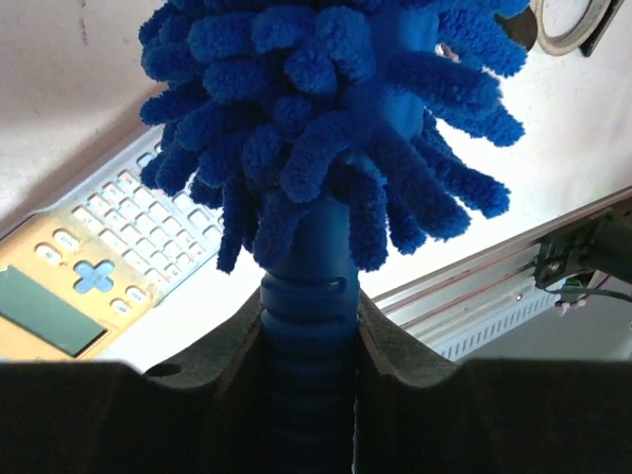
> If I drew a straight line from the point at [266, 19] to the point at [400, 12], how long would it be? Give it in inches. No need to be exact.
1 inch
> What distance separates the point at [317, 163] from the point at [394, 86]? Give it in inches. No need to be exact.
1 inch
> In this picture, how far from the camera is the point at [266, 19]? Give it in inches. No need to be exact.
3 inches
> depth of the point at [629, 47]
Give it in inches. No need to be exact.
15 inches
> Give the depth of the point at [394, 86] relative to the camera. Give it in inches. No need to be exact.
3 inches
> How far into the scene is the point at [317, 163], counting from the camera? Give it in inches. No need to be exact.
3 inches
> What's the z-distance of the point at [400, 12] from the camera? Give it in inches. No need to be exact.
3 inches
